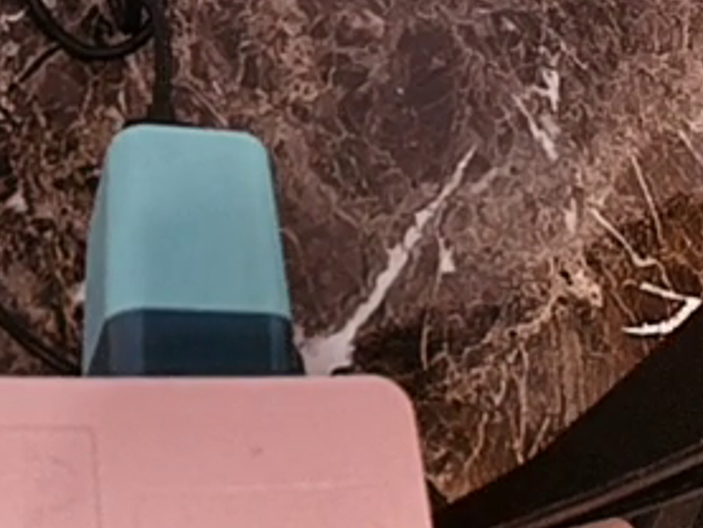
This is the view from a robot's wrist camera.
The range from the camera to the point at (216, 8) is 26.5 centimetres.
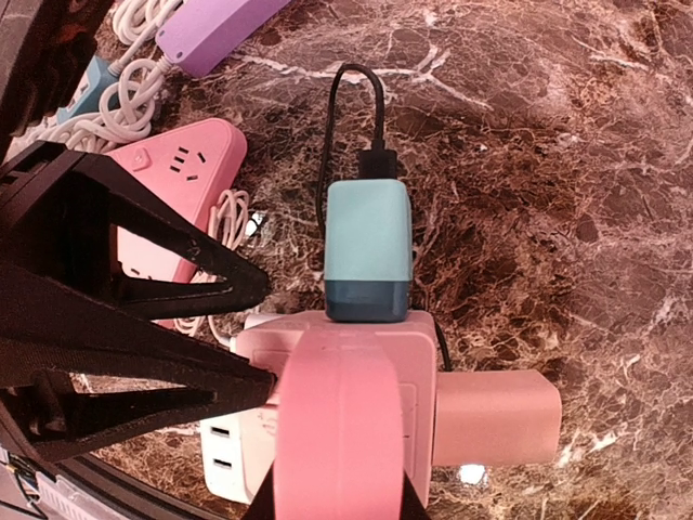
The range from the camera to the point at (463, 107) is 20.3 centimetres.
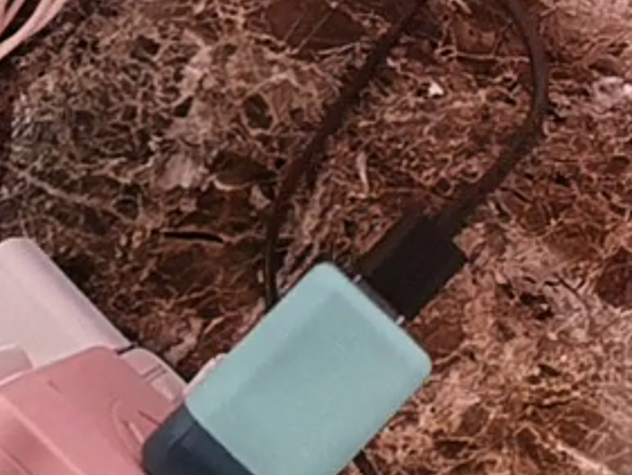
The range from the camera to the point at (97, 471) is 11.3 centimetres.
